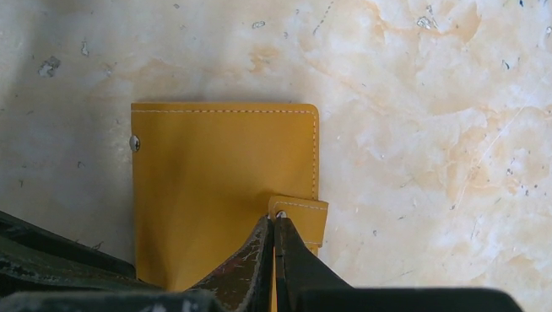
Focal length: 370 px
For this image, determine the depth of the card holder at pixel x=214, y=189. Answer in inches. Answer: The camera is 6.2 in from the card holder at pixel x=214, y=189.
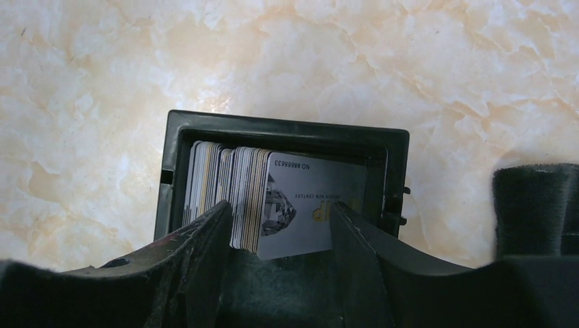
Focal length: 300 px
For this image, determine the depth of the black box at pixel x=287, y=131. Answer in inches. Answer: The camera is 5.6 in from the black box at pixel x=287, y=131.
